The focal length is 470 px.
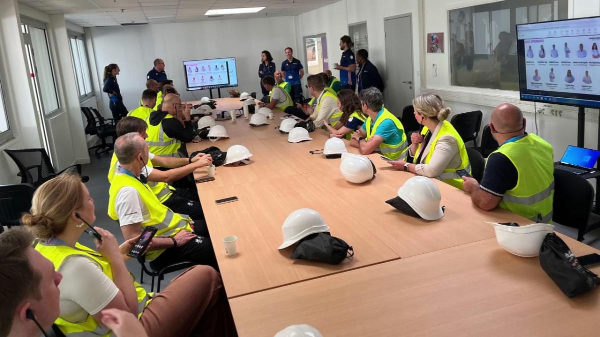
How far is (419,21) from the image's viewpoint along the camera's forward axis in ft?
24.3

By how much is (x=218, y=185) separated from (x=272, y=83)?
17.4ft

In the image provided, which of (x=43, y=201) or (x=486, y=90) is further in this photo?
(x=486, y=90)

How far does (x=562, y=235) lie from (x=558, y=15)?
359 centimetres

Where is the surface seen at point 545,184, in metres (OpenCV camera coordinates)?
(1.40, 0.09, 2.67)

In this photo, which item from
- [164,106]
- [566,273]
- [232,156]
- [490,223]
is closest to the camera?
[566,273]

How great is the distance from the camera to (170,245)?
9.75 ft

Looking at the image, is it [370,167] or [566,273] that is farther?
[370,167]

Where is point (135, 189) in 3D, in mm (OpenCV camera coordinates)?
(-975, 128, 2791)

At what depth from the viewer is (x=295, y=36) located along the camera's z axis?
48.8 feet

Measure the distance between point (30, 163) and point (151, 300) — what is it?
349cm

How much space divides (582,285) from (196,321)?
5.52ft

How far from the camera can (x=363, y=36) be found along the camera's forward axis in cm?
992

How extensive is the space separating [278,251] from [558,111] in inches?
154

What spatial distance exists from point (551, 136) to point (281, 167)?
312 cm

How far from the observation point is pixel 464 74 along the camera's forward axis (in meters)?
6.76

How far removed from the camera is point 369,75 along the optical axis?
28.7 ft

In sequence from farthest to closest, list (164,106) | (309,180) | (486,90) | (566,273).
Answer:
(486,90) → (164,106) → (309,180) → (566,273)

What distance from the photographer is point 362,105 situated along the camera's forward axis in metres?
4.69

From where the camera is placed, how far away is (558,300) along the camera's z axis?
1.75m

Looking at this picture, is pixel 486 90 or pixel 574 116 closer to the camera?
pixel 574 116

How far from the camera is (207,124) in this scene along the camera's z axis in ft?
20.6

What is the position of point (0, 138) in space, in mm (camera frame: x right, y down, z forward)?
(-3499, -350, 5488)
